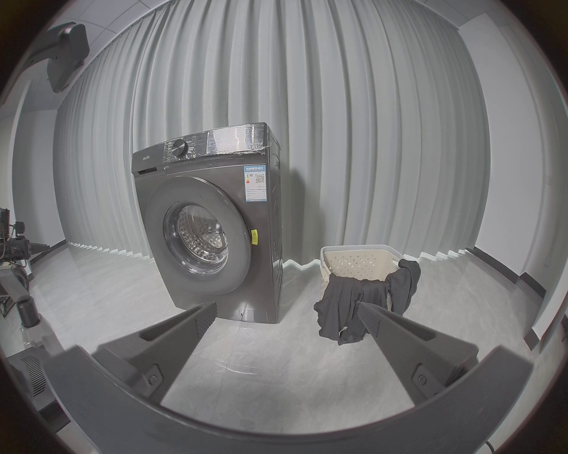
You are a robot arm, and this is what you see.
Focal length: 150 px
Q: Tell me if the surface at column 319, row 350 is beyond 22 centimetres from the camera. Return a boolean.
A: True
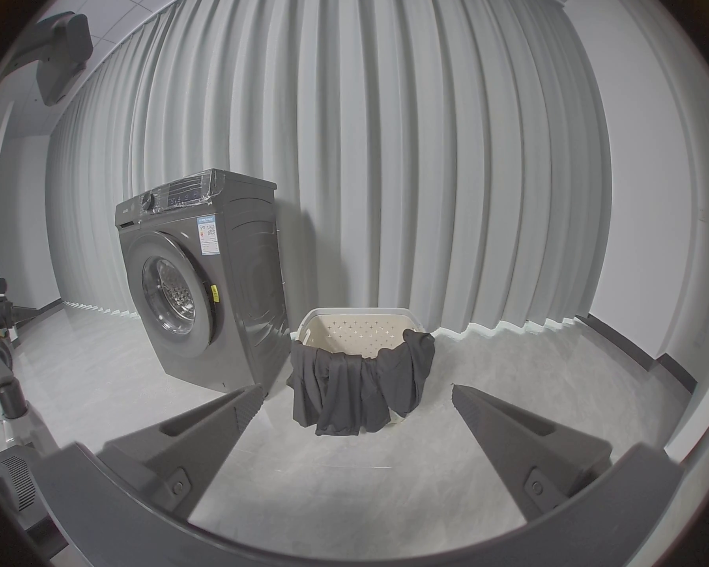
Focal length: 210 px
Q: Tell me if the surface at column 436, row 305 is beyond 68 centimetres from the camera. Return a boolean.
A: True
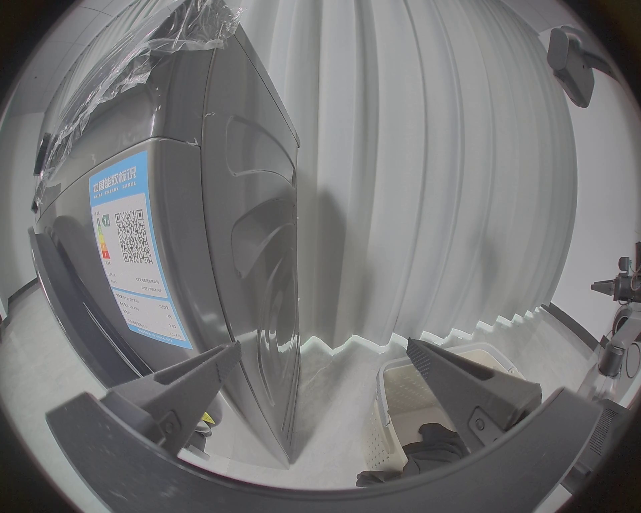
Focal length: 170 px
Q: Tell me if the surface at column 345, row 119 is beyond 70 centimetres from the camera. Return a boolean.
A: False
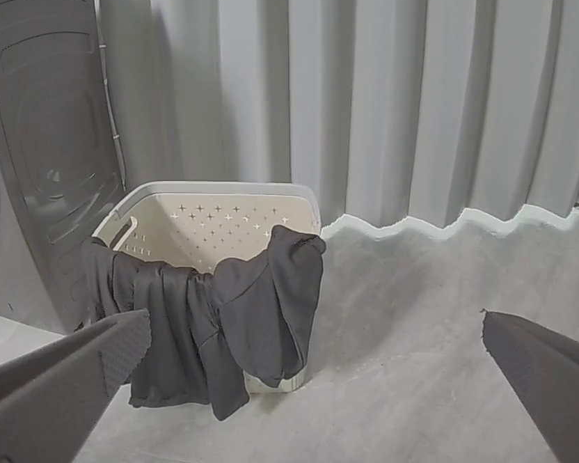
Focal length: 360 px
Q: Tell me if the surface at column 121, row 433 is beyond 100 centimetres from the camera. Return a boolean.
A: False
